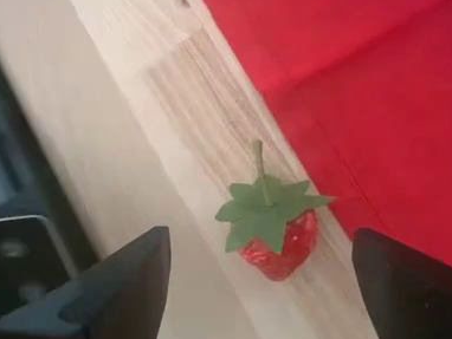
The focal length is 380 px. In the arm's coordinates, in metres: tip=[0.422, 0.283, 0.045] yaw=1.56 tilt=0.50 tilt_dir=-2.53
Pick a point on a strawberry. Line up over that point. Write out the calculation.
Strawberry: pixel (268, 212)
Spot straight below the gripper: (284, 235)
Gap right in the picture ~ -0.006 m
Gap up in the picture ~ 0.008 m
Picture right, in the arm's axes = (cos(yaw), sin(yaw)) = (cos(1.56), sin(1.56)) = (0.011, 1.000)
Picture up, in the arm's axes = (-sin(yaw), cos(yaw)) = (-1.000, 0.011)
Move = gap right * picture right + gap up * picture up = -0.006 * (0.011, 1.000) + 0.008 * (-1.000, 0.011) = (-0.008, -0.006) m
Goal = tip + move = (0.422, 0.283) + (-0.008, -0.006) = (0.414, 0.277) m
Distance to move = sqrt((-0.008)**2 + (-0.006)**2) = 0.010 m
Lined up to begin with (within 0.02 m)? 0.010 < 0.02, so yes
